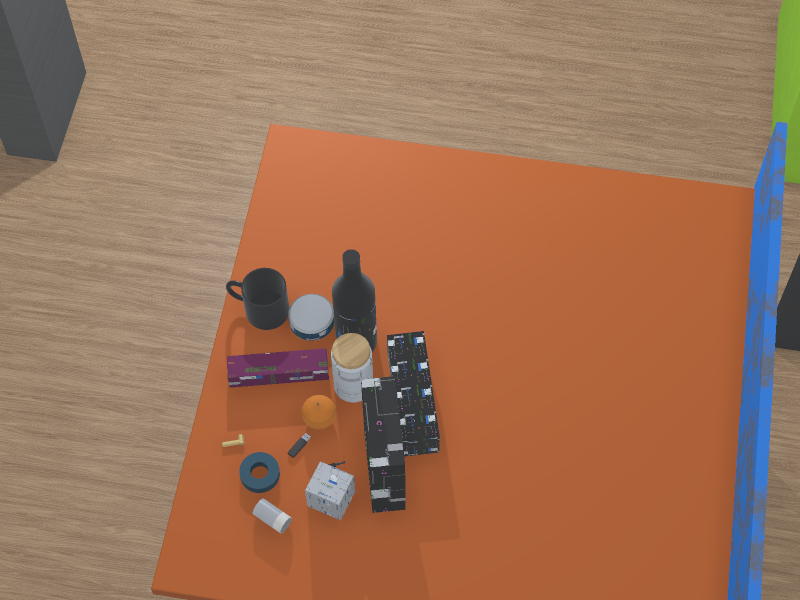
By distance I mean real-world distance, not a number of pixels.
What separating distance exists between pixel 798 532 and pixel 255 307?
1571 mm

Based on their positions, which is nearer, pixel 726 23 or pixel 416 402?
pixel 416 402

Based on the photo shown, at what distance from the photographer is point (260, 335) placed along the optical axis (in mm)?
2899

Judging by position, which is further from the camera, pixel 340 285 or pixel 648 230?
pixel 648 230

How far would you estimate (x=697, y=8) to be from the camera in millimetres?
4475

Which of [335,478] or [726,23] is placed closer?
[335,478]

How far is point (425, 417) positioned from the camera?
2.740 m

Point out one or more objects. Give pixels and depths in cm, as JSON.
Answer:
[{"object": "battery", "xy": [272, 515], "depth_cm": 268.7}]

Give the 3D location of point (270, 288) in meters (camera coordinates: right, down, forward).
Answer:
(-0.243, -0.022, 2.928)

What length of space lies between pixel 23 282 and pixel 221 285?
1.687ft

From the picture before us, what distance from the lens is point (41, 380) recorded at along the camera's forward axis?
3899mm

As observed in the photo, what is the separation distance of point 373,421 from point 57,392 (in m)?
1.523

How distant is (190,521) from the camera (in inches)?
106.99

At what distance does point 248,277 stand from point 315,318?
0.474ft

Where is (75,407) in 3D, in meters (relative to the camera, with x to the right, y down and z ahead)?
(-0.804, 0.266, 3.861)

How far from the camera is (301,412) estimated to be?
2783mm

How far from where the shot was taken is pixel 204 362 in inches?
154.36

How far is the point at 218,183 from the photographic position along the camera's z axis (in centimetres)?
418.8
